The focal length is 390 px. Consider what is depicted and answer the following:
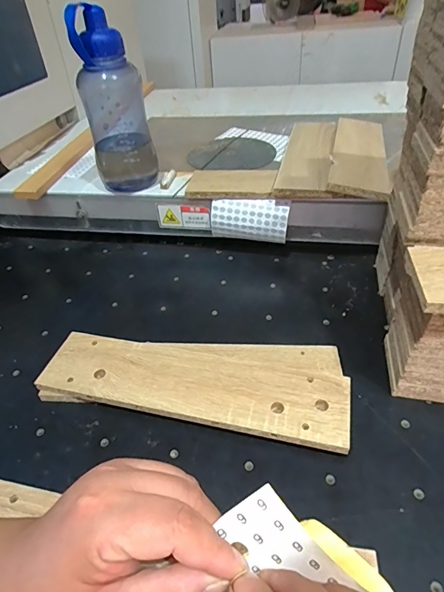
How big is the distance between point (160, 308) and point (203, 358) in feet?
0.50

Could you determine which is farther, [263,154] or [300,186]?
[263,154]

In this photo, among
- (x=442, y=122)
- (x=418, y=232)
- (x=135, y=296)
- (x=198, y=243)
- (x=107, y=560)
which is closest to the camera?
(x=107, y=560)

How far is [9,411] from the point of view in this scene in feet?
1.58

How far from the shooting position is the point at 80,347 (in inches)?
20.81

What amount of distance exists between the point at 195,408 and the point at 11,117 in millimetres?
814

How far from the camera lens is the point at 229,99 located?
1128 mm

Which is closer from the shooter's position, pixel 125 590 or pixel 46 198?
pixel 125 590

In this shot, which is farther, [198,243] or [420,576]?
[198,243]

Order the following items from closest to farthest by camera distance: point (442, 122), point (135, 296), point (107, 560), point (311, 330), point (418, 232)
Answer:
point (107, 560) < point (442, 122) < point (418, 232) < point (311, 330) < point (135, 296)

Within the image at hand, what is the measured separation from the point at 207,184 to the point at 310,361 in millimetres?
353

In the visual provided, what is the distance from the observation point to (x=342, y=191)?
580mm

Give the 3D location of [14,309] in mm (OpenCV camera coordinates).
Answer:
(-352, 23, 646)

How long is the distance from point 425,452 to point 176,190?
0.54 m

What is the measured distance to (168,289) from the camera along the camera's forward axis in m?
0.65

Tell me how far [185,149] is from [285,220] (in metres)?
0.34

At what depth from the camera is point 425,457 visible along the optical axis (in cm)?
40.8

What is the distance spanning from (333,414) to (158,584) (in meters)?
0.29

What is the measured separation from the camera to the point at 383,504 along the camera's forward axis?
0.38 metres

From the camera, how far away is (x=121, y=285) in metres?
0.67

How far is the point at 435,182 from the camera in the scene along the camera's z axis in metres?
0.40

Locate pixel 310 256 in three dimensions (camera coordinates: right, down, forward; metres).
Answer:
(0.157, -0.070, 0.689)

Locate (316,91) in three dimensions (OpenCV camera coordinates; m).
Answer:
(0.267, -0.582, 1.093)
